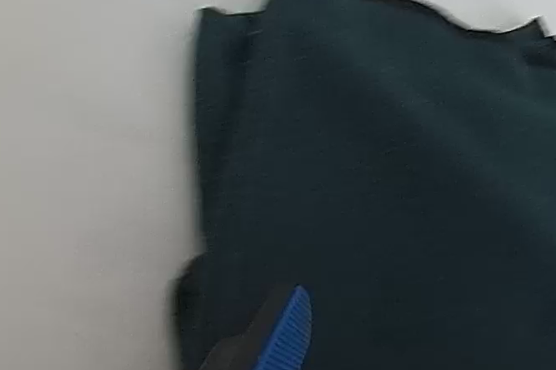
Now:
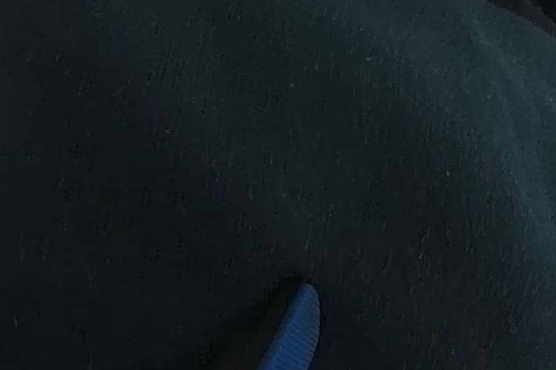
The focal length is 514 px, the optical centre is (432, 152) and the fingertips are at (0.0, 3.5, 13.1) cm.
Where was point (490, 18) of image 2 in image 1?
out of view
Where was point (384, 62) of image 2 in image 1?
[549, 131]
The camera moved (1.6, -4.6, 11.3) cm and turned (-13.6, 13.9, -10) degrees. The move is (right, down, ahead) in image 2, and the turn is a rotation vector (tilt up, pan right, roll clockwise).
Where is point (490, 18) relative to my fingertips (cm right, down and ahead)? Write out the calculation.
Match in image 1: out of view, so can't triangulate
Estimated depth ~ 22.3 cm
Right of the camera ~ 2.6 cm
Down from the camera ~ -6.0 cm
Offset = (right, down, depth) - fingertips = (2.6, -6.0, 22.3) - (0.0, 3.5, 13.1) = (2.6, -9.5, 9.2) cm
Would the fingertips close on that exact spot? no
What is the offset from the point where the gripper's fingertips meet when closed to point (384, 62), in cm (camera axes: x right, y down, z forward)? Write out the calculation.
Match in image 1: (549, 131)
Lens distortion: small
Without the rotation = (549, 131) rotated by (13.6, -13.9, 10) degrees = (437, 18)
Disparity in x = 437 - 384 = 53 px
Pixels from centre = 437 - 432 = 5 px
Depth = (focal length * move right - pixels from centre * move ahead) / disparity = (514 * 1.6 - 5 * 11.3) / 53 = (822.4 - 56.5) / 53 = 765.9 / 53 = 14.5 cm
Right of the camera = (x - centre x) * depth / focal length = (384 - 432) * 14.5 / 514 = -1.4 cm
Down from the camera = (y - centre y) * depth / focal length = (62 - 152) * 14.5 / 514 = -2.5 cm
Offset = (right, down, depth) - fingertips = (-1.4, -2.5, 14.5) - (0.0, 3.5, 13.1) = (-1.4, -6.0, 1.4) cm
Would the fingertips close on that exact spot? no
